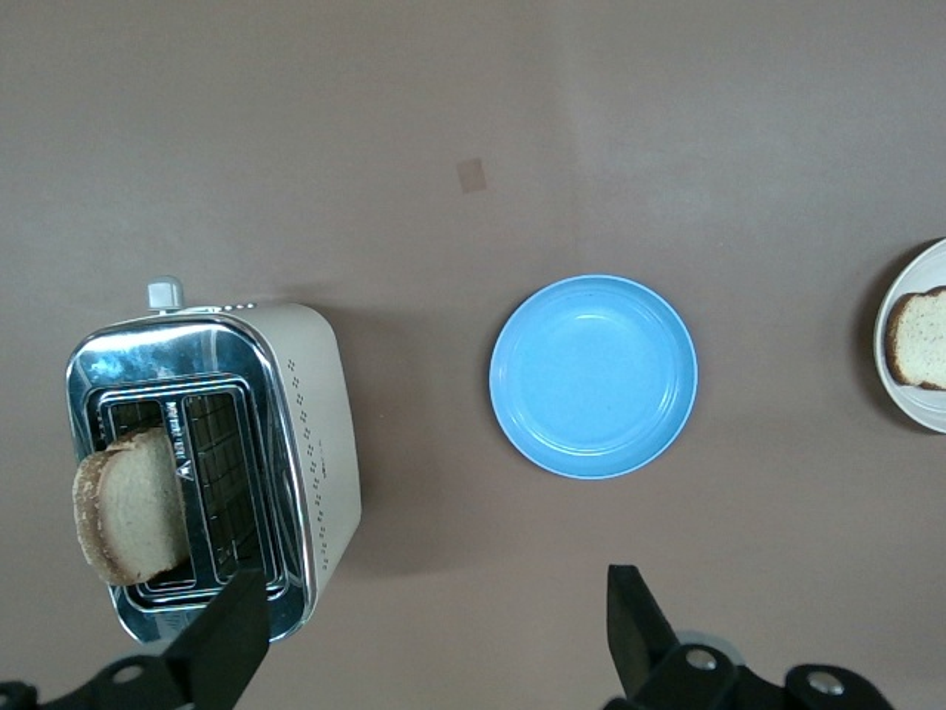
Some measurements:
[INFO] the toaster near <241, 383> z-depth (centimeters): 38.9
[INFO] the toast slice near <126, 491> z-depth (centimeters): 37.7
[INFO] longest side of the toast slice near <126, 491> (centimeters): 9.7
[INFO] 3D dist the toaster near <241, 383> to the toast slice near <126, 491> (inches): 4.0
